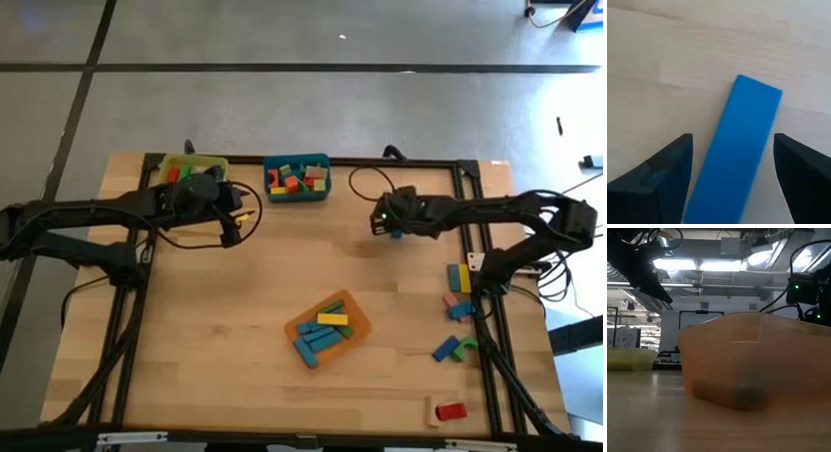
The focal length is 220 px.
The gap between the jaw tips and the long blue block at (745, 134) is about 26 mm.
